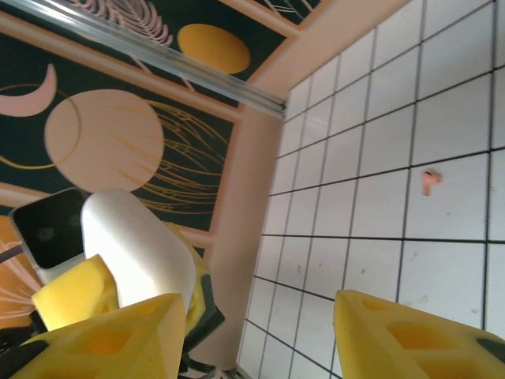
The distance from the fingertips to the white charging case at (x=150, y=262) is 40 millimetres.
